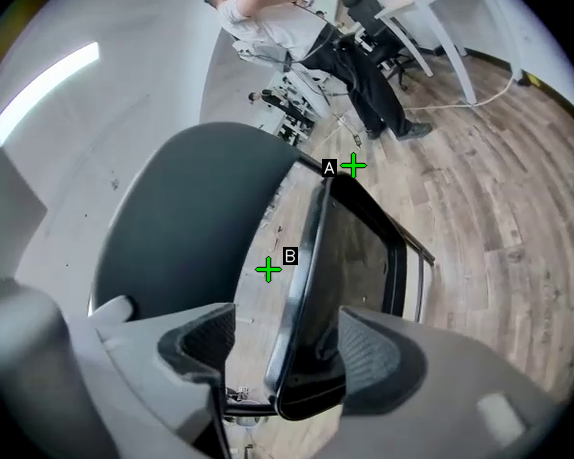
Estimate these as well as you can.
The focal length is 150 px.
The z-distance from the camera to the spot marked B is 234 cm.
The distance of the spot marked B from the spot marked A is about 193 cm.
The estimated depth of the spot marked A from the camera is 141 cm.
